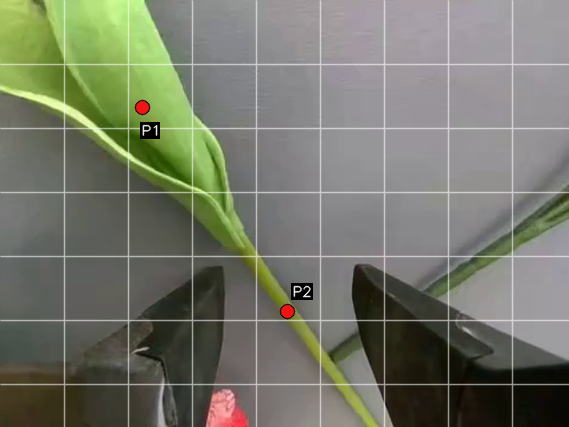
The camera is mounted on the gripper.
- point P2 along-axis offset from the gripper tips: 7 millimeters
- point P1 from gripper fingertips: 64 millimeters
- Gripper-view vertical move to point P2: Down
